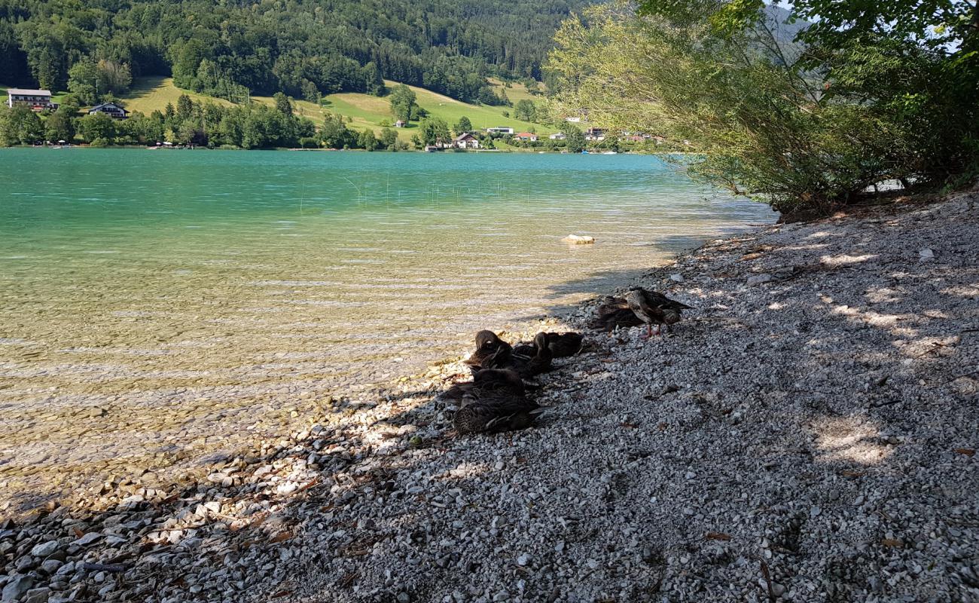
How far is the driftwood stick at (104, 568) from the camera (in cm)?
436.3
